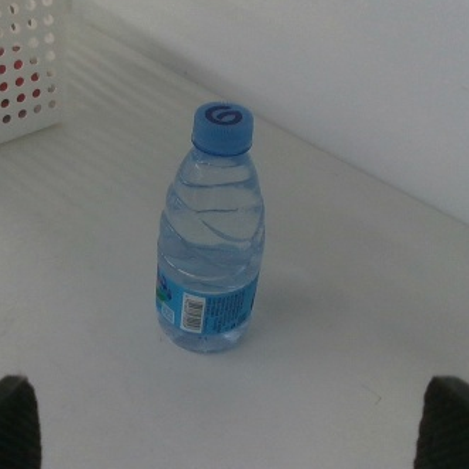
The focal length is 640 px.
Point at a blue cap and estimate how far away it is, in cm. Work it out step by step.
Position in the image: (224, 122)
Edge pixels: (193, 128), (252, 128)
Apparent size = 252 - 193 = 59 px
Actual size ≈ 3.1 cm
Distance from the camera = focal length × actual size / apparent size = 640 × 3.1 / 59 = 33.6 cm
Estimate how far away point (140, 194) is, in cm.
53.9
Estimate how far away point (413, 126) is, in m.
0.551
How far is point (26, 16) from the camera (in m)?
0.503
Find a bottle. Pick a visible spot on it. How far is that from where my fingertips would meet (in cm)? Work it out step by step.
Where the fingertips would meet: at (234, 417), depth ≈ 11.9 cm
Bottle: at (213, 218), depth ≈ 35.3 cm
Forward = object depth - fingertip depth = 35.3 - 11.9 = 23.4 cm
Right of the fingertips ≈ 0.1 cm
Down from the fingertips ≈ -4.7 cm
Total distance = √(forward² + right² + down²) = √(23.4² + 0.1² + (-4.7)²) = 23.9 cm
